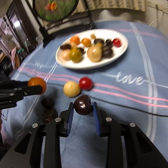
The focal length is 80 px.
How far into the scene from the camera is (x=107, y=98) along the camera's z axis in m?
0.160

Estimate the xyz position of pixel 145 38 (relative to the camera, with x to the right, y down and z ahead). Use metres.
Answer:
(0.251, -0.186, 0.213)

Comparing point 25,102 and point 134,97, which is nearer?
point 134,97

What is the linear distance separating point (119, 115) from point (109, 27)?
430mm

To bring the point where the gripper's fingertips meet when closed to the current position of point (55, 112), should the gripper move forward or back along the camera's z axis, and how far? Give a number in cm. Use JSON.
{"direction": "forward", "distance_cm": 4.1}

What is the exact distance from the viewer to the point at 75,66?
0.634ft

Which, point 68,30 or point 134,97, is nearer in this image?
point 134,97

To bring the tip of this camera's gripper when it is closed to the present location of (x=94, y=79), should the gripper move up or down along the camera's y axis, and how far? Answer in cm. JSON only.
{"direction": "up", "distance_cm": 4.9}

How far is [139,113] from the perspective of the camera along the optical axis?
117 mm

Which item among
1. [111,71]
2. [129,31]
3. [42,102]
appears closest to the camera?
[42,102]

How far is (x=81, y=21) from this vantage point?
85.0 cm

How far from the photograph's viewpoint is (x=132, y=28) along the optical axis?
27.6 centimetres

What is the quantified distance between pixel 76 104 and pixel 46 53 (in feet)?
1.253

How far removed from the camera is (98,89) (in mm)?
179

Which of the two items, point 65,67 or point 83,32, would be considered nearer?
point 65,67

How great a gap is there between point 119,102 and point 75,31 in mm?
445

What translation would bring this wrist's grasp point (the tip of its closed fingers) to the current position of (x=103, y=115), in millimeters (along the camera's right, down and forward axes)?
(22, 0, -44)

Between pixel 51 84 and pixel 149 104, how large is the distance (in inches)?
10.43

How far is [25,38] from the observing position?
3.593ft

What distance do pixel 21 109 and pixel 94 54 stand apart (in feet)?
1.009

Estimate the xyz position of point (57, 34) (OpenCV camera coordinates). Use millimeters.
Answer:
(-180, -331, 437)

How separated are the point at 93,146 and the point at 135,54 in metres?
0.262

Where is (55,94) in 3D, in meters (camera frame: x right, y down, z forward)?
(-0.079, 0.029, 0.208)

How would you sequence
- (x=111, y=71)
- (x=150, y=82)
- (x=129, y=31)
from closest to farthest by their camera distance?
(x=150, y=82)
(x=111, y=71)
(x=129, y=31)

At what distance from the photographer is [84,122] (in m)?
0.147

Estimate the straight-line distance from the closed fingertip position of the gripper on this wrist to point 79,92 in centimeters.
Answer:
6.4

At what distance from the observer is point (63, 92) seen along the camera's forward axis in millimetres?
205
